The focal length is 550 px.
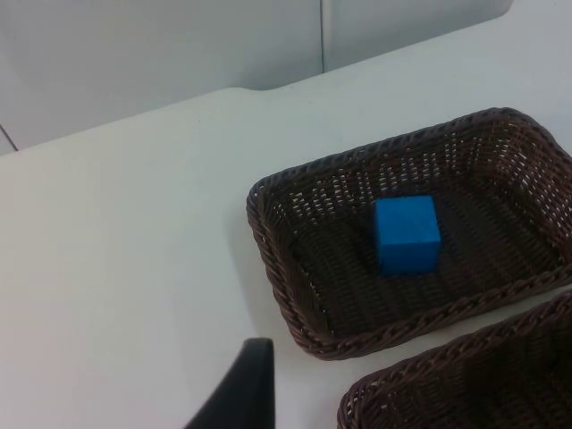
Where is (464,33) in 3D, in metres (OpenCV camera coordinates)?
(0.230, -0.251, 0.727)

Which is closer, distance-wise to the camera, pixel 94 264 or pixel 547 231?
pixel 547 231

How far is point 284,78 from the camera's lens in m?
0.724

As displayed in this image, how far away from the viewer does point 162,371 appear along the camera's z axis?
0.479 m

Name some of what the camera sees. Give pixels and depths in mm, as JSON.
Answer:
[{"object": "blue cube", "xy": [407, 234], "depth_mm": 463}, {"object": "white table", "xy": [117, 269], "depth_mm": 547}]

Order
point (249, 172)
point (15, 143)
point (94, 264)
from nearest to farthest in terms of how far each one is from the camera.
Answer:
point (94, 264) → point (249, 172) → point (15, 143)

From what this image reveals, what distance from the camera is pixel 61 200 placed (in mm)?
607

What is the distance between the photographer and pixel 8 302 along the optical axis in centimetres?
53.4

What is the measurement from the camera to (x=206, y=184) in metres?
0.605

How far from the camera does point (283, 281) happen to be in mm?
443

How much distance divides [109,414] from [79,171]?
0.957 ft

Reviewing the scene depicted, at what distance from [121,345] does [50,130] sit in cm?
30.1

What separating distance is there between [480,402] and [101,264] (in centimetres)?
51.6

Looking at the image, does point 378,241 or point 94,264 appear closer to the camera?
point 378,241

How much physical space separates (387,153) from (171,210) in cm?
23.5

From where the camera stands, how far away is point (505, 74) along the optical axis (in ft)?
2.206

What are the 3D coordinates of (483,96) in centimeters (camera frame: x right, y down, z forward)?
(22.9, -15.0, 65.2)

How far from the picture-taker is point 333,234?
21.04 inches
